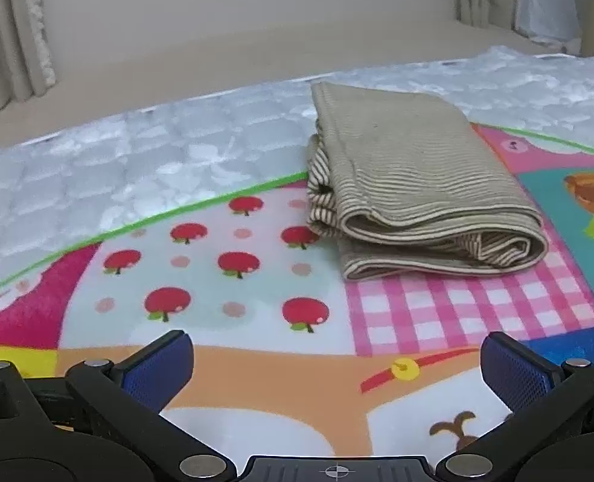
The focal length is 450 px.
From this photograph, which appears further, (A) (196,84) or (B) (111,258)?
(A) (196,84)

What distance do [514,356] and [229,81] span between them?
3.412ft

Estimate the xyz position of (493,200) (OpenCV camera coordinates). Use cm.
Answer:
(14.3, -2.9, 30.8)

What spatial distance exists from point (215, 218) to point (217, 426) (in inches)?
7.64

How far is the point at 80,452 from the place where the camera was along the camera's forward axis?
0.205 feet

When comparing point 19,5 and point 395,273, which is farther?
point 19,5

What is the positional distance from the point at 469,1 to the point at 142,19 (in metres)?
1.194

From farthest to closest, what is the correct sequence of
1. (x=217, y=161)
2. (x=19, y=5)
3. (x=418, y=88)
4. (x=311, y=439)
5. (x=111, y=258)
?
(x=19, y=5) → (x=418, y=88) → (x=217, y=161) → (x=111, y=258) → (x=311, y=439)

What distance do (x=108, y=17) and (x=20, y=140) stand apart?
0.559 m

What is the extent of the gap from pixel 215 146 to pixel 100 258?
224mm

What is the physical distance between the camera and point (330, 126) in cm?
36.5

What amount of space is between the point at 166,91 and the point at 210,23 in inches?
18.42

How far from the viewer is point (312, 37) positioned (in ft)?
4.297

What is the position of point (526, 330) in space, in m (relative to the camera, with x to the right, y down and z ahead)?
(0.153, 0.062, 0.273)

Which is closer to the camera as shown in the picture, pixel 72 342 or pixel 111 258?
pixel 72 342

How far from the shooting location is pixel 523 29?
1407mm

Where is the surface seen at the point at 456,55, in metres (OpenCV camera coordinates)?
(0.461, -0.546, 1.187)

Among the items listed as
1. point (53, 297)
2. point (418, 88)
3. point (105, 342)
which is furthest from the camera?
point (418, 88)

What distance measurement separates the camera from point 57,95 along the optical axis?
114.2cm

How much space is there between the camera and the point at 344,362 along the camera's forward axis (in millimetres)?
259

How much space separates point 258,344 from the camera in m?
0.265

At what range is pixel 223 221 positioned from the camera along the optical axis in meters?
0.373

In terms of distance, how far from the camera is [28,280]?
0.308 meters
